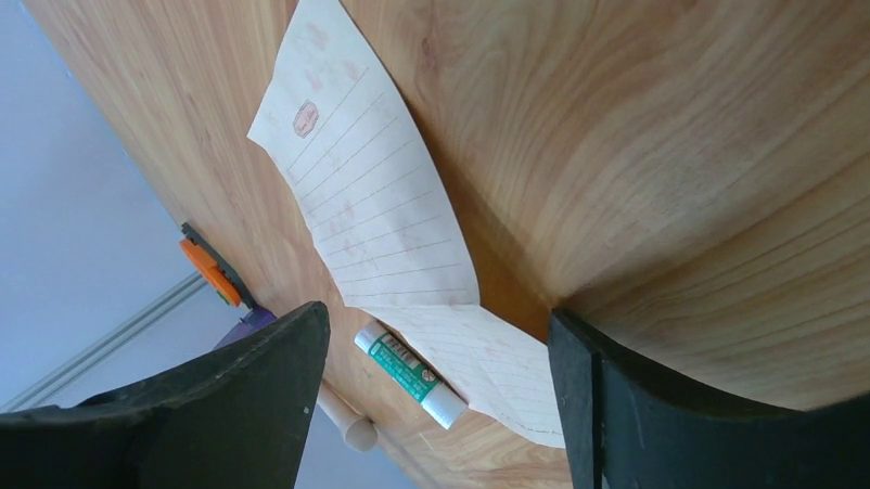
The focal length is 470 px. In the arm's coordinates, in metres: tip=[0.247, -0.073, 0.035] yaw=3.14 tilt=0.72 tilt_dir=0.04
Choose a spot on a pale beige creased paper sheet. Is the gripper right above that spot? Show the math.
Pale beige creased paper sheet: at (333, 129)
Spot straight below the gripper: (486, 266)
Gap right in the picture ≈ -0.072 m
Gap up in the picture ≈ 0.023 m
Picture right, in the arm's axes = (cos(yaw), sin(yaw)) = (cos(3.14), sin(3.14)) = (-1.000, 0.002)
Picture up, in the arm's axes = (-sin(yaw), cos(yaw)) = (-0.002, -1.000)
Move = gap right * picture right + gap up * picture up = -0.072 * (-1.000, 0.002) + 0.023 * (-0.002, -1.000) = (0.072, -0.023) m
Goal = tip + move = (0.247, -0.073) + (0.072, -0.023) = (0.319, -0.096) m
Distance to move = sqrt(0.072^2 + (-0.023)^2) = 0.076 m
Lined up (within 0.02 m)? 0.076 >= 0.02, so no
